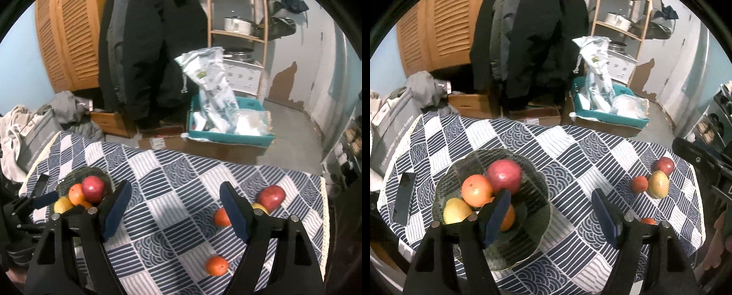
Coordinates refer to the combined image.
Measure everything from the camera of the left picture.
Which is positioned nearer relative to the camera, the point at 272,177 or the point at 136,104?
the point at 272,177

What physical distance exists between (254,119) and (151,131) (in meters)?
0.597

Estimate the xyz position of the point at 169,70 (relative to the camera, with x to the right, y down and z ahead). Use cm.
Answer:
(-2.3, -32.7, 53.7)

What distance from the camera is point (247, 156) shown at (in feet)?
1.786

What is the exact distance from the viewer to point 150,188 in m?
0.327

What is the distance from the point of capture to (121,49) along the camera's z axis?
1.436ft

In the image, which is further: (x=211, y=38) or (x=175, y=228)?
(x=211, y=38)

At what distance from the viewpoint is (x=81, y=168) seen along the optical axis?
357 mm

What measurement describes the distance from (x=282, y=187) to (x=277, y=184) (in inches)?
0.87

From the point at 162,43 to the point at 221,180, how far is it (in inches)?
20.92

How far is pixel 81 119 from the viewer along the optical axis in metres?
0.809

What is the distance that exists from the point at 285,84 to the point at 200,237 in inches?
67.66

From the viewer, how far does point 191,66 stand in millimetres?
436

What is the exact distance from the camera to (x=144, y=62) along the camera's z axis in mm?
456

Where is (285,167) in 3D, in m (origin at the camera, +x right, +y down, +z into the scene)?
(0.783, 0.146, 0.750)

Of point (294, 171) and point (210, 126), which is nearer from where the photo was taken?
point (294, 171)

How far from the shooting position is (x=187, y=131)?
0.558m
